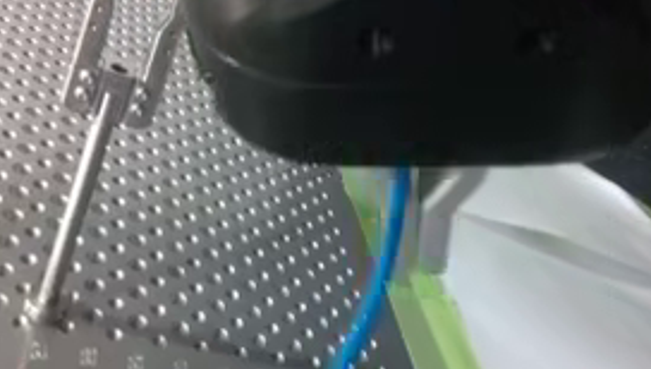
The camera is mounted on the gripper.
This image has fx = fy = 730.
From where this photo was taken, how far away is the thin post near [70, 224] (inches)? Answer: about 11.8in
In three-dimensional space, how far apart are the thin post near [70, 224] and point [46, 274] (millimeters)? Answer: about 31mm
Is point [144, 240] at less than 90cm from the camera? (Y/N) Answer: Y
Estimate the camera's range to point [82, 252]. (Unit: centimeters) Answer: about 36.6cm
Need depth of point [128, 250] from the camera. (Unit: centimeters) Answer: about 38.1cm
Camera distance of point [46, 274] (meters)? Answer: about 0.315m
